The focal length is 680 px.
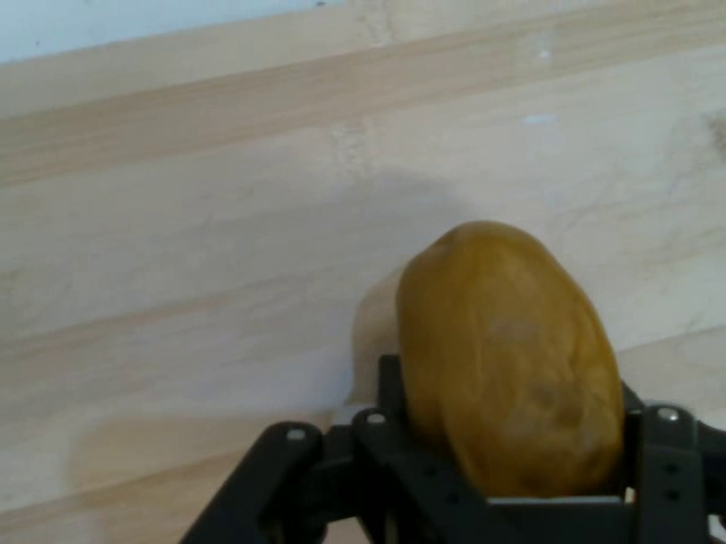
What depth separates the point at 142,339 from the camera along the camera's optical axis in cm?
20.6

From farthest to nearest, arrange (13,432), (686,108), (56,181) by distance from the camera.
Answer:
(686,108) > (56,181) > (13,432)

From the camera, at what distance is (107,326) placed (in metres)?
0.206

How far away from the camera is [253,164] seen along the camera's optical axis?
0.734 ft

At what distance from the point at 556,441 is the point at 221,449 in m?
0.106

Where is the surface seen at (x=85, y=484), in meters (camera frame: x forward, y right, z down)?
(0.194, -0.078, 0.060)

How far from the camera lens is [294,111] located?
230mm

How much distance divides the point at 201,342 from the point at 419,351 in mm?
86

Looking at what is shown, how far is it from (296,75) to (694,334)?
15.5 centimetres

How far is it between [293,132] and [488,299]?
110 mm

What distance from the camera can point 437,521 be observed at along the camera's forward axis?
9.7 centimetres

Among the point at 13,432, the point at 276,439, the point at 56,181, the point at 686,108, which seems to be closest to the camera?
the point at 276,439

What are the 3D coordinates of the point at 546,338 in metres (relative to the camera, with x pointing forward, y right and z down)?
(0.140, 0.037, 0.014)

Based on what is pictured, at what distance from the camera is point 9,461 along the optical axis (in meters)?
0.194

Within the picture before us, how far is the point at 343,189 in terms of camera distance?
224 millimetres

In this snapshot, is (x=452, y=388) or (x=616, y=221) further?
(x=616, y=221)

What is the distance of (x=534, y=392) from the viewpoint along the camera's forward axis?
0.439ft

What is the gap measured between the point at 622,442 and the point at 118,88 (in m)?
0.185

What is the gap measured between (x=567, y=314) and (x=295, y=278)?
0.094 meters

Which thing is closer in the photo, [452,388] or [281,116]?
[452,388]

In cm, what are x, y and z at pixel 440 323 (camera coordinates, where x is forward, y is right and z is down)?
(14.5, 1.6, 1.1)

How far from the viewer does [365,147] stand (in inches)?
9.00

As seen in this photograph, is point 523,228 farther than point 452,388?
Yes
